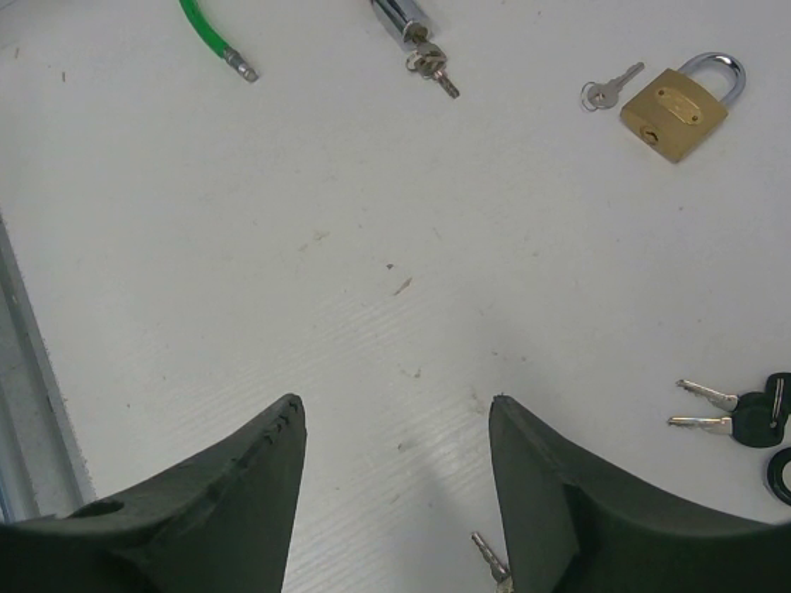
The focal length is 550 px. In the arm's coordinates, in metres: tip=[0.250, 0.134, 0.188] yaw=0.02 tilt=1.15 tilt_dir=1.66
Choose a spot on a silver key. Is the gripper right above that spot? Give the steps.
Silver key: at (601, 95)
Going straight down, the gripper lands at: (447, 451)
Gap right in the picture ≈ 0.105 m
Gap up in the picture ≈ 0.225 m
Picture right, in the arm's axes = (cos(yaw), sin(yaw)) = (cos(0.02), sin(0.02)) = (1.000, 0.020)
Picture up, in the arm's axes = (-sin(yaw), cos(yaw)) = (-0.020, 1.000)
Move = gap right · picture right + gap up · picture up = 0.105 · (1.000, 0.020) + 0.225 · (-0.020, 1.000) = (0.100, 0.227) m
New position = tip + move = (0.250, 0.134) + (0.100, 0.227) = (0.350, 0.361) m
Distance to move = √(0.100² + 0.227²) = 0.248 m
Lined up (within 0.02 m)? 0.248 ≥ 0.02, so no
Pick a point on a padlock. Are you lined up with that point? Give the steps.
Padlock: at (675, 112)
Going straight down, the gripper lands at: (447, 451)
Gap right in the picture ≈ 0.142 m
Gap up in the picture ≈ 0.196 m
Picture right, in the arm's axes = (cos(yaw), sin(yaw)) = (cos(0.02), sin(0.02)) = (1.000, 0.020)
Picture up, in the arm's axes = (-sin(yaw), cos(yaw)) = (-0.020, 1.000)
Move = gap right · picture right + gap up · picture up = 0.142 · (1.000, 0.020) + 0.196 · (-0.020, 1.000) = (0.138, 0.199) m
New position = tip + move = (0.250, 0.134) + (0.138, 0.199) = (0.388, 0.333) m
Distance to move = √(0.138² + 0.199²) = 0.242 m
Lined up (within 0.02 m)? 0.242 ≥ 0.02, so no
